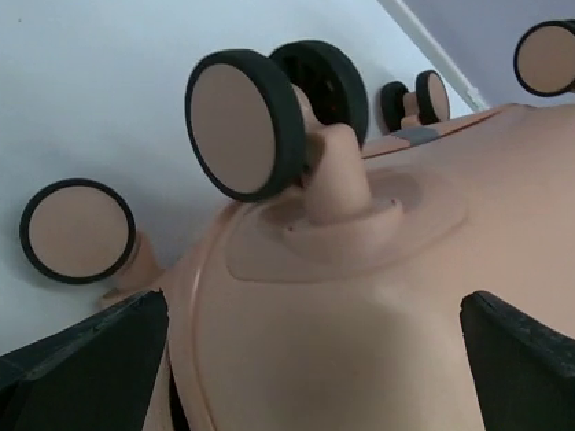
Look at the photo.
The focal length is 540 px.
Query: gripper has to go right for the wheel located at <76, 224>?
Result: no
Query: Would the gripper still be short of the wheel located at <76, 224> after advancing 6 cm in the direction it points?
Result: yes
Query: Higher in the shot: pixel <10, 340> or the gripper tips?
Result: the gripper tips
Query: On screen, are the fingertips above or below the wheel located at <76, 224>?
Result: below
